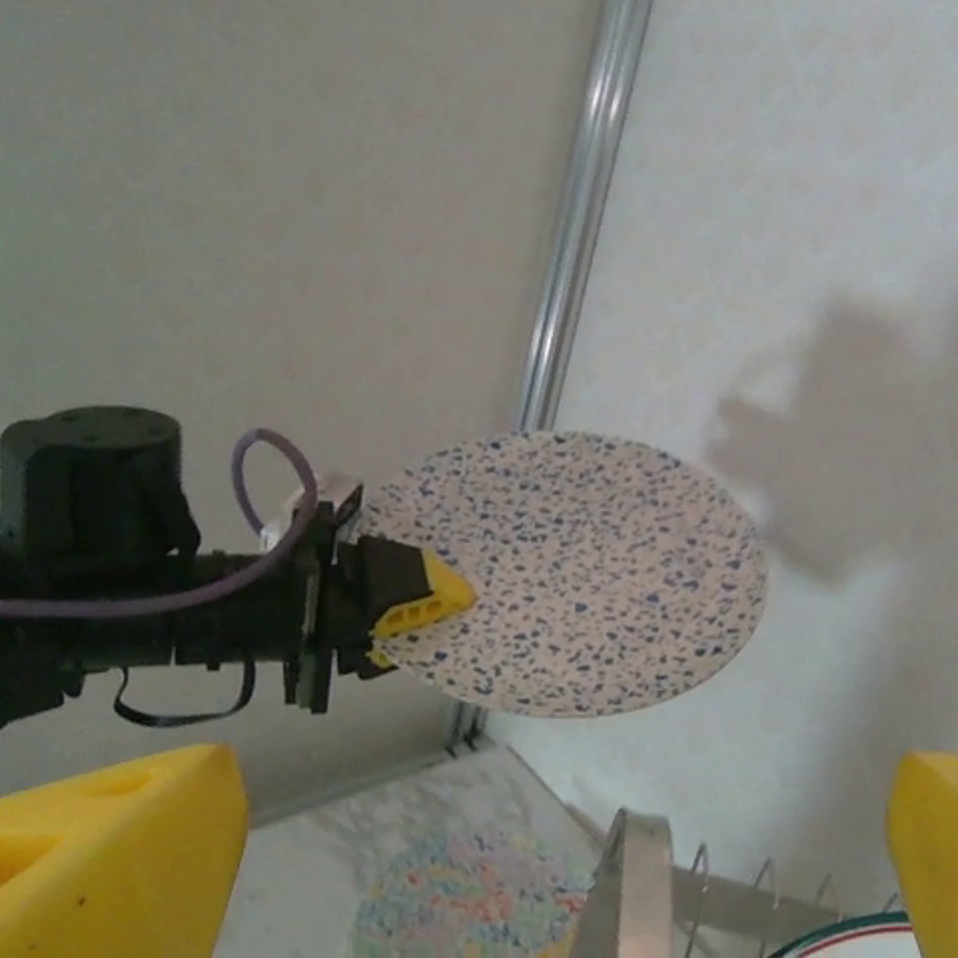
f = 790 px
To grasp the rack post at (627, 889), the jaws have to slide right.
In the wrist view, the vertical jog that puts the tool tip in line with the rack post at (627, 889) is 17.9 cm down.
